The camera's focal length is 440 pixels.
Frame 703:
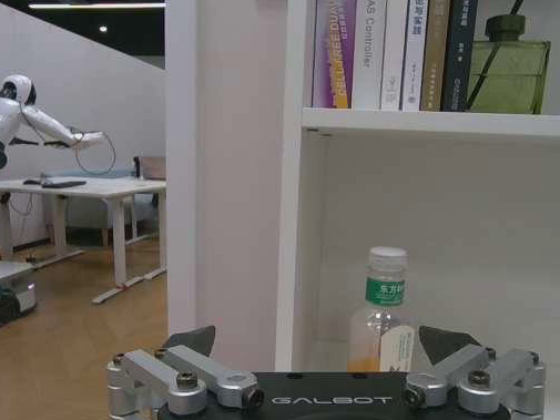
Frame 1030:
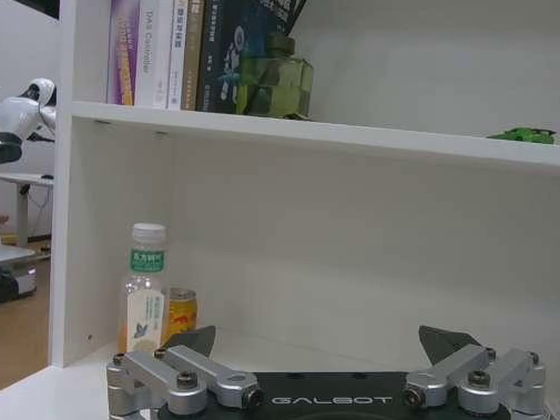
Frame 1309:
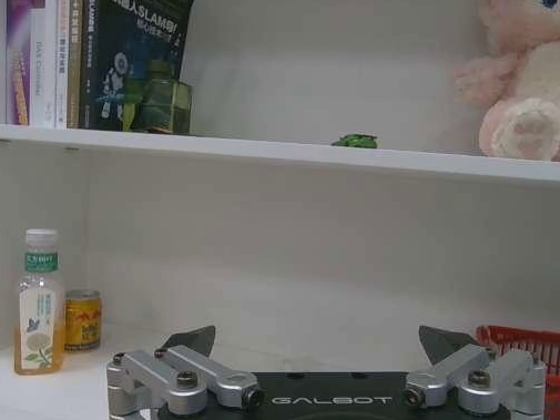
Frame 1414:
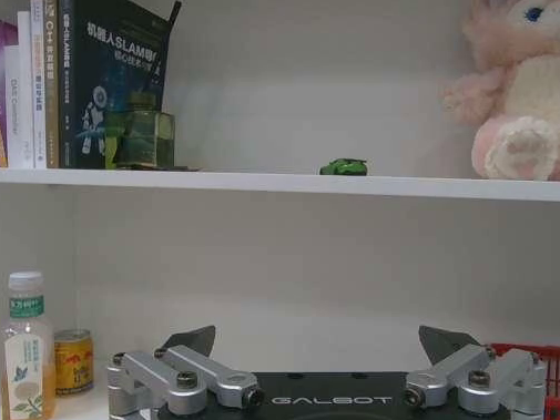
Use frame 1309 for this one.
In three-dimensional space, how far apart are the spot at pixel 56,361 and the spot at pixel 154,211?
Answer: The Euclidean distance from the spot at pixel 56,361 to the spot at pixel 154,211 measures 0.30m.
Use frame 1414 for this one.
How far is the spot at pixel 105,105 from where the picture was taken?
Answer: The spot at pixel 105,105 appears at a camera distance of 0.64m.
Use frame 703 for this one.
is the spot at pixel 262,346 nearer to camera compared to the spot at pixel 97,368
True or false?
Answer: True
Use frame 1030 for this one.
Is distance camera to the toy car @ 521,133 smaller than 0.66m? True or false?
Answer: True
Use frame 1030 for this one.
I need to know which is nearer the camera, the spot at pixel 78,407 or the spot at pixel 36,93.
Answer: Of the spot at pixel 78,407 and the spot at pixel 36,93, nearest the camera position is the spot at pixel 78,407.
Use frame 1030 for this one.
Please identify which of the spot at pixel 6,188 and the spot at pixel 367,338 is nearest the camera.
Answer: Out of the spot at pixel 6,188 and the spot at pixel 367,338, closest to the camera is the spot at pixel 367,338.
